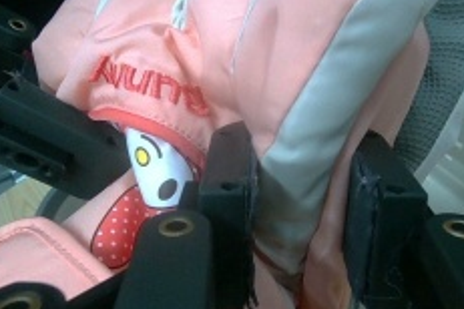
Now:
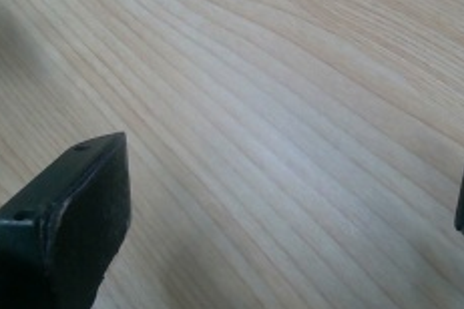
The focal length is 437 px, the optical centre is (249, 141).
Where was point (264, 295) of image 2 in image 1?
out of view
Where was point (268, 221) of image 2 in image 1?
out of view
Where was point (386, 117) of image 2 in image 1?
out of view
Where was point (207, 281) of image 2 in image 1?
out of view
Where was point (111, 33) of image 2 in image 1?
out of view
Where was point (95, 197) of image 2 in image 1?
on the gripper
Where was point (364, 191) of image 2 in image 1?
out of view
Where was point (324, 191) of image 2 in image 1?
out of view
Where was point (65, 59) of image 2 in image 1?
out of view
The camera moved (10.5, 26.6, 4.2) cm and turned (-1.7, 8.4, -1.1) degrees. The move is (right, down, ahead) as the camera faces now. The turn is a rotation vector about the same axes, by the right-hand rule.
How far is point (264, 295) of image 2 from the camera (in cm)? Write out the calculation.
Same point in image 1: out of view, so can't triangulate
Depth by eye ≈ 10.7 cm
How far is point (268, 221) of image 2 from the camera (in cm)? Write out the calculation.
Same point in image 1: out of view, so can't triangulate
Depth by eye ≈ 11.8 cm
